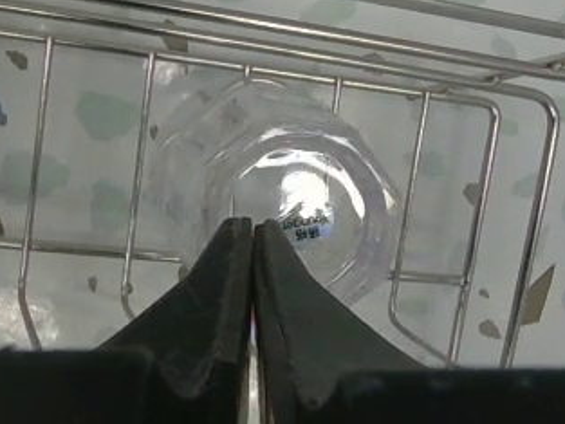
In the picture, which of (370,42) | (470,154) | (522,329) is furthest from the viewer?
(522,329)

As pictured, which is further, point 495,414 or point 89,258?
point 89,258

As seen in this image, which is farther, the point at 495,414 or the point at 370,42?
the point at 370,42

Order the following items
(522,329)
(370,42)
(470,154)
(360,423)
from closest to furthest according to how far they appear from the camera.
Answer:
(360,423), (370,42), (470,154), (522,329)

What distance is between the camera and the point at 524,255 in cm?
28.8

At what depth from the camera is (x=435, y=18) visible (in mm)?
257

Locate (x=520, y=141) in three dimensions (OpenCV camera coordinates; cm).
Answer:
(9.2, -2.8, 27.6)

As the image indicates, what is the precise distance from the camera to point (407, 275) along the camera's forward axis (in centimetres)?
27.6

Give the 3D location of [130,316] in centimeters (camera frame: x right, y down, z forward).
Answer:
(-5.4, 3.6, 25.3)

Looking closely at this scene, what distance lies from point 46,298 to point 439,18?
0.172 m

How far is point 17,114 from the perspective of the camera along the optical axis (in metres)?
0.228

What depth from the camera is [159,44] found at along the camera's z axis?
23.4 centimetres

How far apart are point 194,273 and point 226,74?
0.466 feet

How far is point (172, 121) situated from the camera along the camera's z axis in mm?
241

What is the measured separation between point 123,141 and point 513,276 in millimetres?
162

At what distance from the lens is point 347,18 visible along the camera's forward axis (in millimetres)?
248

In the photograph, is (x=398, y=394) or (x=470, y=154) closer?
(x=398, y=394)

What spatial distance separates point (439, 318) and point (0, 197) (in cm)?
16.9

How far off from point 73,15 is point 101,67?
0.76 inches

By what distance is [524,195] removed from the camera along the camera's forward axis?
0.282m

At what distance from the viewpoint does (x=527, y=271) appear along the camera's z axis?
288mm

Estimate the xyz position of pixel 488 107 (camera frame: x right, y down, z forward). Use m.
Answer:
(0.078, -0.040, 0.270)

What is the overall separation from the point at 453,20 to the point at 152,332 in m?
0.207
